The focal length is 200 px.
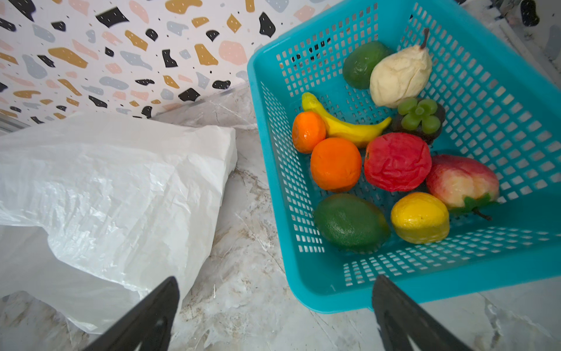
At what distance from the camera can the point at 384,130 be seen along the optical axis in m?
0.297

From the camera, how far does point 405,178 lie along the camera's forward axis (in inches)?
8.96

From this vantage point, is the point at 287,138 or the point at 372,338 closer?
the point at 372,338

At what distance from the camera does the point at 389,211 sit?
265 millimetres

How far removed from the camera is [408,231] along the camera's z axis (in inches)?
8.50

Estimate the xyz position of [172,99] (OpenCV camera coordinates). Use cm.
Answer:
(-28.3, -19.0, 53.7)

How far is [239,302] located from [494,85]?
39.1cm

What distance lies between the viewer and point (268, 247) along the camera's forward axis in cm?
30.6

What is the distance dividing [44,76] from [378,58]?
722 millimetres

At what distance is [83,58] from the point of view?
16.88 inches

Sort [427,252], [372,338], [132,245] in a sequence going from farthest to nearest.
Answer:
[132,245], [372,338], [427,252]

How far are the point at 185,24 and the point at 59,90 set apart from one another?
1.300ft

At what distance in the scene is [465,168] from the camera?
0.702 ft

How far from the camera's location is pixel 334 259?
253mm

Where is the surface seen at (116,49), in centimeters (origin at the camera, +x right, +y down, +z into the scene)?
(-34.1, -24.7, 41.8)

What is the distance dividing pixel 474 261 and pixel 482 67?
18.9cm

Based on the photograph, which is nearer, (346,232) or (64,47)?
(346,232)
